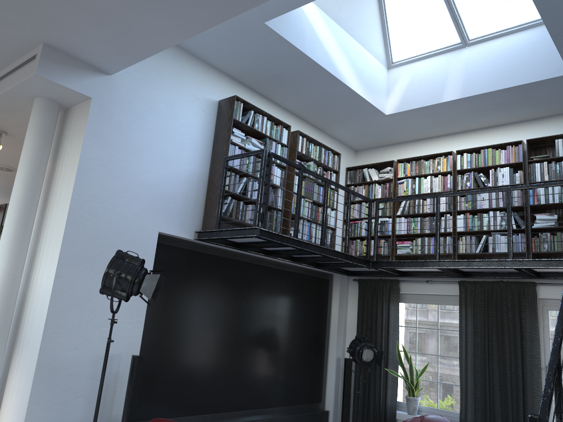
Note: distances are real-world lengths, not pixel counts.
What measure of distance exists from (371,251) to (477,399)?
92.3 inches

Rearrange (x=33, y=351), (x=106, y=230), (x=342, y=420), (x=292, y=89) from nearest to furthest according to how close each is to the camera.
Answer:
(x=33, y=351) → (x=106, y=230) → (x=292, y=89) → (x=342, y=420)

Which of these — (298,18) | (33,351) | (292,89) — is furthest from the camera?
(292,89)

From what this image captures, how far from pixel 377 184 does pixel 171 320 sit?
3827 millimetres

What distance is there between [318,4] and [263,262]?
3.25 metres

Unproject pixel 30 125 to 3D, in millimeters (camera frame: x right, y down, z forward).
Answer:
(-2401, -636, 4660)

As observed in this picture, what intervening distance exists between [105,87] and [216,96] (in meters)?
1.46

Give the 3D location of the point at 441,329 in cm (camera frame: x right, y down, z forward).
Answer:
(219, 189, 667)

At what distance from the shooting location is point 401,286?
707cm

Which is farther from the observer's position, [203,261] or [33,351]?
[203,261]

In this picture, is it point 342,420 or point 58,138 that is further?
point 342,420

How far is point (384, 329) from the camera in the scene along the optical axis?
6.97 metres

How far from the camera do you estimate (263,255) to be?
618 cm

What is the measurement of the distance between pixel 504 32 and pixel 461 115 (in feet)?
3.81

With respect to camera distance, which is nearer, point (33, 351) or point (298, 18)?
point (33, 351)

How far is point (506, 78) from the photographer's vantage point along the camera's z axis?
5761 mm

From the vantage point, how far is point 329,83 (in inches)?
237

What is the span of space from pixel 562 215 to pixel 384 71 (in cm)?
293

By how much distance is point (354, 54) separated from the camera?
6.24 metres

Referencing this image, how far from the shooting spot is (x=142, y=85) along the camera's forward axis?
5.07 metres

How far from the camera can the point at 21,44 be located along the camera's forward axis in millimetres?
4392

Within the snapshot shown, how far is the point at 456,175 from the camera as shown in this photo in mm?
6652

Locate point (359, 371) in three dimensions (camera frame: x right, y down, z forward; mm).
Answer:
(1131, 2604, 7035)
